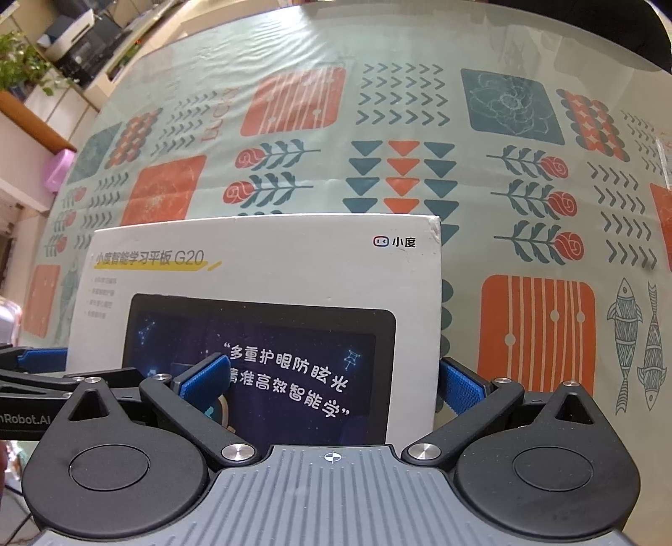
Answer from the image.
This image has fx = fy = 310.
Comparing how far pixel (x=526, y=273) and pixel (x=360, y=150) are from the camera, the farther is pixel (x=360, y=150).
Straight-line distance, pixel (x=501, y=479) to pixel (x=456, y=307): sixteen centimetres.
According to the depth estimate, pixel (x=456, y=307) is twenty centimetres from the camera.
